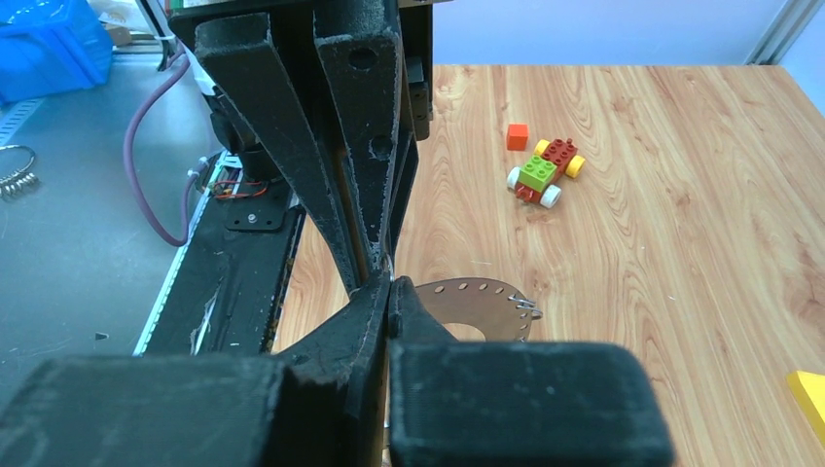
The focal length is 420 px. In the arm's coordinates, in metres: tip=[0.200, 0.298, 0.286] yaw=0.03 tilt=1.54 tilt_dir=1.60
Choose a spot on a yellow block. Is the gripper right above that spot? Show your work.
Yellow block: at (806, 393)
Going straight down, the gripper lands at: (403, 441)
Error right in the image ≈ 0.351 m
Error up in the image ≈ 0.034 m
Image right, in the arm's axes = (cos(yaw), sin(yaw)) = (cos(0.03), sin(0.03)) = (1.000, 0.030)
Image up, in the arm's axes = (-sin(yaw), cos(yaw)) = (-0.030, 1.000)
Move = error right × image right + error up × image up = 0.351 × (1.000, 0.030) + 0.034 × (-0.030, 1.000) = (0.350, 0.045) m
Target = tip + move = (0.200, 0.298) + (0.350, 0.045) = (0.550, 0.343) m
Distance to move = √(0.350² + 0.045²) = 0.353 m
Lined up (within 0.02 m)? 0.353 ≥ 0.02, so no
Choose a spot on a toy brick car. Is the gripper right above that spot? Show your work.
Toy brick car: at (554, 161)
Going straight down, the gripper lands at: (403, 441)
Error right in the image ≈ 0.183 m
Error up in the image ≈ 0.308 m
Image right, in the arm's axes = (cos(yaw), sin(yaw)) = (cos(0.03), sin(0.03)) = (1.000, 0.030)
Image up, in the arm's axes = (-sin(yaw), cos(yaw)) = (-0.030, 1.000)
Move = error right × image right + error up × image up = 0.183 × (1.000, 0.030) + 0.308 × (-0.030, 1.000) = (0.174, 0.313) m
Target = tip + move = (0.200, 0.298) + (0.174, 0.313) = (0.374, 0.611) m
Distance to move = √(0.174² + 0.313²) = 0.358 m
Lined up (within 0.02 m)? 0.358 ≥ 0.02, so no
